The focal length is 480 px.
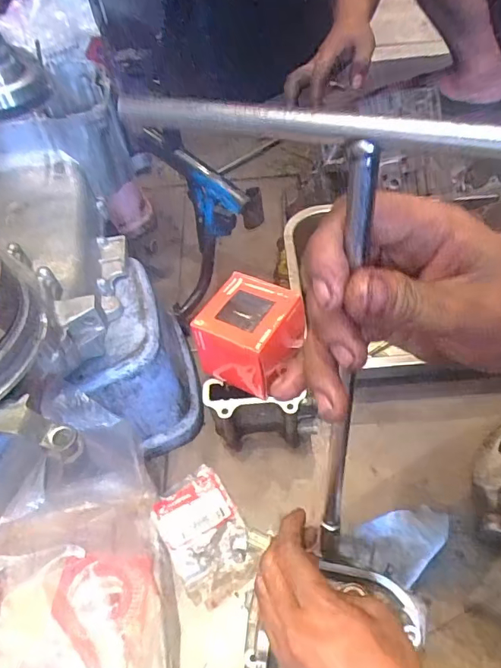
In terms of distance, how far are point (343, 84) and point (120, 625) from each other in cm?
76.3

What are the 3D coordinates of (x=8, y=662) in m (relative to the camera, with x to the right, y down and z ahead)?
(-0.164, 0.223, 0.325)

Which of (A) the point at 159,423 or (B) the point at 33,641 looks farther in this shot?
(A) the point at 159,423

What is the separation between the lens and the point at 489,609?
0.412m

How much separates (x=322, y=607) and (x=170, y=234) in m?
0.645

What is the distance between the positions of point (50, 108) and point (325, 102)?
1.410 ft

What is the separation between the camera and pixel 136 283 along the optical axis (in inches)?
19.69

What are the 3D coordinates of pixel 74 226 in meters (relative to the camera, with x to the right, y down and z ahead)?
(-0.178, -0.109, 0.485)

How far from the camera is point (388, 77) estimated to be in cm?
126.4

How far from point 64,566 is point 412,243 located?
0.342 meters

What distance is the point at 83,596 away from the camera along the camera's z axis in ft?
1.369

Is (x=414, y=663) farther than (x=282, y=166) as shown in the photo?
No

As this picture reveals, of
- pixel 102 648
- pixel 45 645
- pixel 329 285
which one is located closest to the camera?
pixel 329 285

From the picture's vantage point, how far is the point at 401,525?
43.6 centimetres

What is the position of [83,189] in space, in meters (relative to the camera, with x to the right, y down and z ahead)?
(-0.189, -0.164, 0.544)

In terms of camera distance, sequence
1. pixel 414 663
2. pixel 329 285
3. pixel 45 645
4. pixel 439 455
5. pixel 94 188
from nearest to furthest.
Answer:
1. pixel 329 285
2. pixel 414 663
3. pixel 45 645
4. pixel 439 455
5. pixel 94 188

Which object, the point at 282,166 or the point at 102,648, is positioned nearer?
the point at 102,648

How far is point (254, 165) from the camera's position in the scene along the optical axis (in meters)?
0.908

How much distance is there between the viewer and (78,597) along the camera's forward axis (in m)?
0.416

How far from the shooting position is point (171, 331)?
1.992ft

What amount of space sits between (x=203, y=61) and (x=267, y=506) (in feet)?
1.632

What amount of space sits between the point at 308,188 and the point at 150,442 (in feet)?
1.468

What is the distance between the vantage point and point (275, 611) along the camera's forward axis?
287 millimetres
